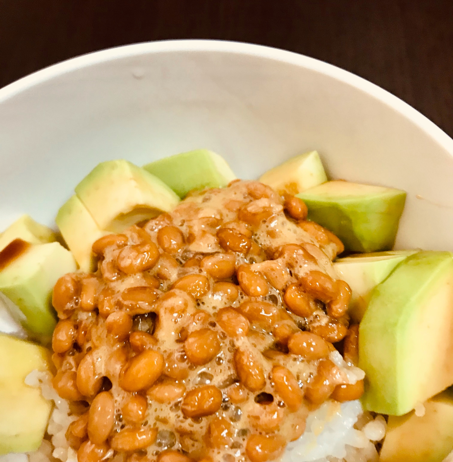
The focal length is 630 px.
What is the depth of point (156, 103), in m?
0.164
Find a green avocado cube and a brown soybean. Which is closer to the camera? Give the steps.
Green avocado cube: at (357, 213), depth ≈ 15.2 cm
Brown soybean: at (101, 417), depth ≈ 13.1 cm
Depths: 13.1 < 15.2
Answer: brown soybean
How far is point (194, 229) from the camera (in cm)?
15.4
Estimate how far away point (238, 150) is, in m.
0.175
